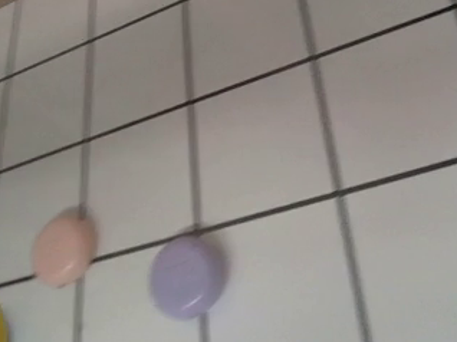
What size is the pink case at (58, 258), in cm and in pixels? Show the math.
True size ≈ 5.1 cm
Opposite edges: (45, 282), (83, 216)
Size in the image = sqrt((83 - 45)^2 + (282 - 216)^2) = 76 px
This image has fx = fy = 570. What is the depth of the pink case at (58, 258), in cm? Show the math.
Depth = focal length * true size / size in the image = 570 * 5.1 / 76 = 38.2 cm
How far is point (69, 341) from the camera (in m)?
0.38
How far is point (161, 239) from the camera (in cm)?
38.7
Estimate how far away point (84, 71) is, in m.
0.49
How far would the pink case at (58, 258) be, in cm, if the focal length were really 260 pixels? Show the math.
Depth = focal length * true size / size in the image = 260 * 5.1 / 76 = 17.4 cm
